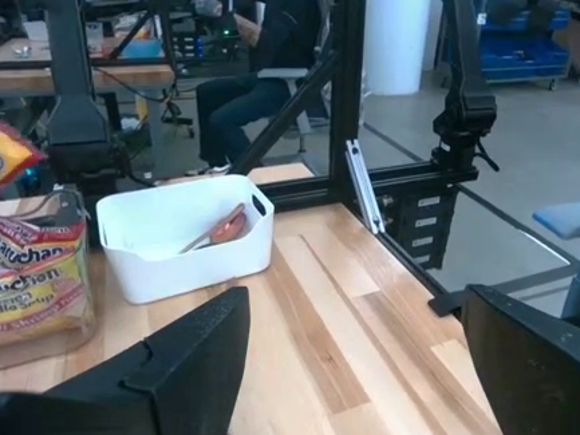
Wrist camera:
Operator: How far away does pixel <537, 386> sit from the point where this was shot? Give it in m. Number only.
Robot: 0.07
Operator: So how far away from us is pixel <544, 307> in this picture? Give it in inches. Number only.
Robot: 73
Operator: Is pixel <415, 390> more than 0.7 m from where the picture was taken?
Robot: No
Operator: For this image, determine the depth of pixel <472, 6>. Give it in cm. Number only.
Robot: 68
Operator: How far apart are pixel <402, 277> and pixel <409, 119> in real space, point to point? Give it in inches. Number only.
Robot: 148
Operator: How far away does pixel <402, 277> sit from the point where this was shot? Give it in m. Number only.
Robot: 0.56
